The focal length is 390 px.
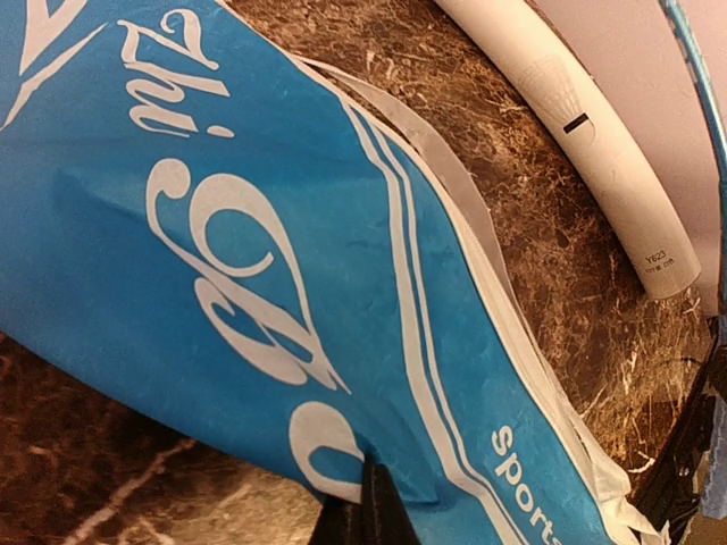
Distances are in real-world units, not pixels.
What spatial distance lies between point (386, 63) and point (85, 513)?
33.0cm

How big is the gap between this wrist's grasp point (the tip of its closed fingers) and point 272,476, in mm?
85

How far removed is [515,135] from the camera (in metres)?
0.294

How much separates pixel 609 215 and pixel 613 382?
0.148 m

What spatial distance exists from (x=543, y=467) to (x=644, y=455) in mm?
228

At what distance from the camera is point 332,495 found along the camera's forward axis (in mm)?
76

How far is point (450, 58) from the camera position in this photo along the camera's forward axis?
0.295 metres

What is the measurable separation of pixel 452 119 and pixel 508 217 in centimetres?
8.3

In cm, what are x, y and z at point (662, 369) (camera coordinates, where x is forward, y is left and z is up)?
(30.2, -31.4, -9.7)

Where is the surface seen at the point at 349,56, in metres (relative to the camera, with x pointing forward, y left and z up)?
(0.249, 0.003, 0.155)

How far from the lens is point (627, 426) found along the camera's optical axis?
0.258 meters

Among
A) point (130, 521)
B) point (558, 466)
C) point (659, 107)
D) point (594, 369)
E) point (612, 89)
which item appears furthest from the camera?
point (612, 89)

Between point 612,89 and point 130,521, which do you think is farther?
point 612,89

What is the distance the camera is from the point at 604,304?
0.282 m

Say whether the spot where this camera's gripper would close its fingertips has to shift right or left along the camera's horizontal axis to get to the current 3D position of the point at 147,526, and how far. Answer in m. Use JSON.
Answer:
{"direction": "left", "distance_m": 0.093}

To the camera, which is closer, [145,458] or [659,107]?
[145,458]

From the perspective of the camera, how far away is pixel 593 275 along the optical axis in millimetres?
285

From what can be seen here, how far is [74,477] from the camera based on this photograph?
0.123 metres

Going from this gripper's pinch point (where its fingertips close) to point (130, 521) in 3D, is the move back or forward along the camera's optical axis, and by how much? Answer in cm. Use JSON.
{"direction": "forward", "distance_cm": 3.5}

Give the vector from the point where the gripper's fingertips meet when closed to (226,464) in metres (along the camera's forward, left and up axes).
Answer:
(0.060, 0.059, -0.030)

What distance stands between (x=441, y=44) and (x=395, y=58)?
0.212 feet

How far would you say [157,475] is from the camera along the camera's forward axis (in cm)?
13.9

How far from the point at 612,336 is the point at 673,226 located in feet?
0.379

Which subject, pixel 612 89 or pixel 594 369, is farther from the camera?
pixel 612 89

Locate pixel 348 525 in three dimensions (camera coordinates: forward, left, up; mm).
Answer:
(67, 1, -50)

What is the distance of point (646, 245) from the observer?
27.7cm

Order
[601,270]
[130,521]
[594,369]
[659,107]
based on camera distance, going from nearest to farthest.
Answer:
[130,521] → [594,369] → [601,270] → [659,107]
